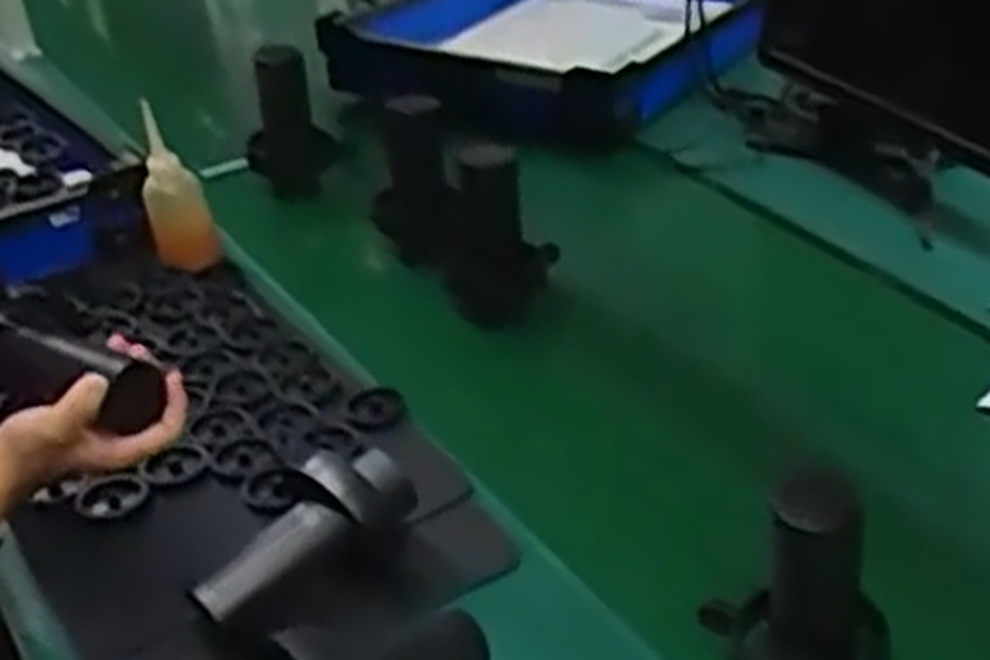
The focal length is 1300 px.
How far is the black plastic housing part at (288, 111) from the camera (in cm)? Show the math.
Endpoints: (258, 48), (315, 193)
Physical span ≈ 17.2 cm
Span in the image = √((315 - 258)² + (193 - 48)²) = 156 px
Depth = focal length · physical span / span in the image = 1300 · 17.2 / 156 = 143.3 cm
